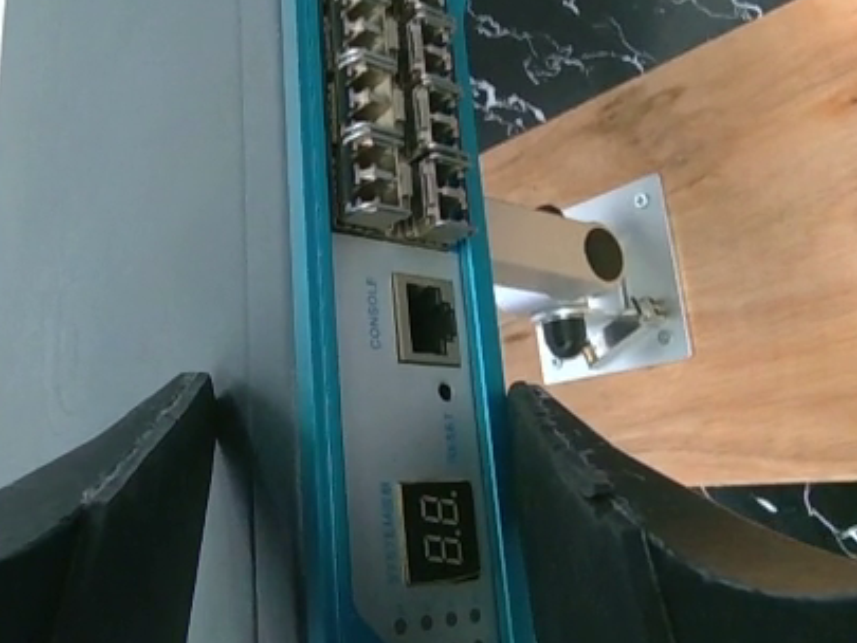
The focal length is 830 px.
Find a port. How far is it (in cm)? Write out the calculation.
Location: (424, 299)
Endpoints: (427, 278), (427, 362)
Apparent size = 362 - 278 = 84 px
Physical size ≈ 1.5 cm
Distance = focal length * physical size / apparent size = 830 * 1.5 / 84 = 14.8 cm
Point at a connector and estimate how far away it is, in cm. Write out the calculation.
Location: (371, 170)
Endpoints: (374, 130), (374, 231)
Apparent size = 231 - 130 = 101 px
Physical size ≈ 1.6 cm
Distance = focal length * physical size / apparent size = 830 * 1.6 / 101 = 13.1 cm
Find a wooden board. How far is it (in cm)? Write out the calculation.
Location: (851, 149)
Endpoints: (764, 17), (780, 480)
Apparent size = sqrt((780 - 764)^2 + (480 - 17)^2) = 463 px
Physical size ≈ 22.1 cm
Distance = focal length * physical size / apparent size = 830 * 22.1 / 463 = 39.6 cm
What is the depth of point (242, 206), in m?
0.15
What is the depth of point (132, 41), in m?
0.21
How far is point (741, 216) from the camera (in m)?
0.40
